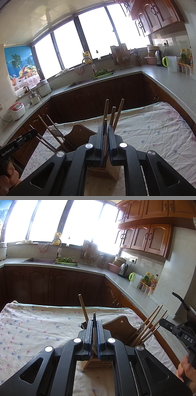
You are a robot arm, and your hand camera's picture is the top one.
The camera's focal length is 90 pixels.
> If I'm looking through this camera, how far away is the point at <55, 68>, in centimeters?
199.3 centimeters
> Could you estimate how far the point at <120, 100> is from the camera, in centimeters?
124.9 centimeters
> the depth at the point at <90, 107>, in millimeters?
1380 millimeters
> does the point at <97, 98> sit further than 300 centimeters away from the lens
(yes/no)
no
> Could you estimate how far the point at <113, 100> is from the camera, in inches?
50.0 inches
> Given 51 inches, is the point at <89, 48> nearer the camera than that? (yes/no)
no
